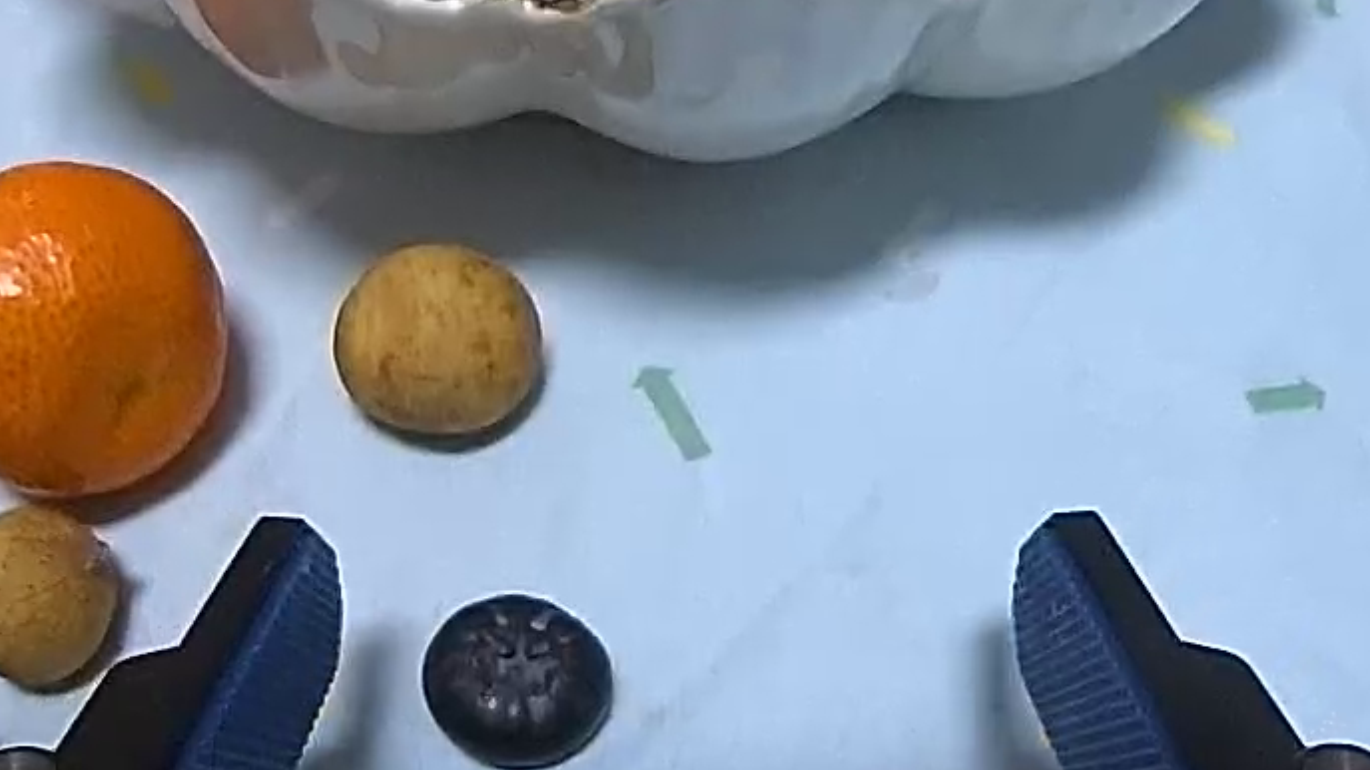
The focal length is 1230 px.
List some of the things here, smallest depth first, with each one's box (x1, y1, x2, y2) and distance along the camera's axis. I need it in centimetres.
blueberry: [423, 594, 612, 770]; 13.1 cm
brown potato: [333, 243, 542, 437]; 15.4 cm

